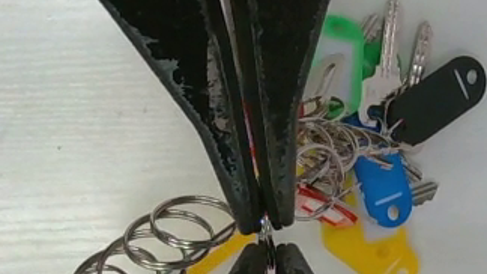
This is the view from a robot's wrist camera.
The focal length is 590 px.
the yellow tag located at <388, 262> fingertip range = 11.6 cm
